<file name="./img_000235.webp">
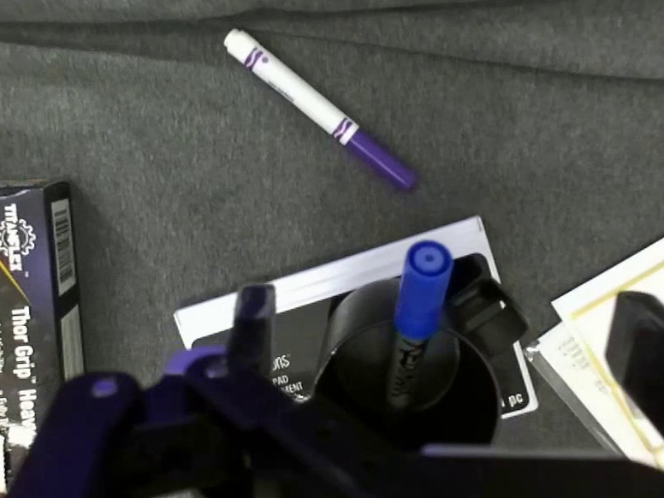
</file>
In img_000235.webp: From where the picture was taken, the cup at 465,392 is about 31.6 cm away.
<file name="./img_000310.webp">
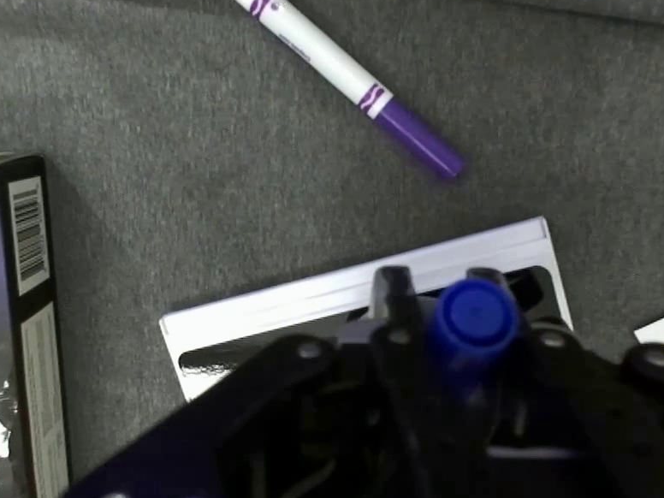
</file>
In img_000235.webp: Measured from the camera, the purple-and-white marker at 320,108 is 36.0 cm away.
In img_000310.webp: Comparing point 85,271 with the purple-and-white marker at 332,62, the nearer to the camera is the purple-and-white marker at 332,62.
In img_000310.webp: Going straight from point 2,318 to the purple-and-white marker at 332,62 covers 19.2 cm.
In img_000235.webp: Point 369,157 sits 36.4 cm from the camera.
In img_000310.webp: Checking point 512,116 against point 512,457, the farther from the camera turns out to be point 512,116.
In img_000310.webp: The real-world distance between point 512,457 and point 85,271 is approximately 29.0 cm.
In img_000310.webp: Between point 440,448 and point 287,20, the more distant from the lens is point 287,20.
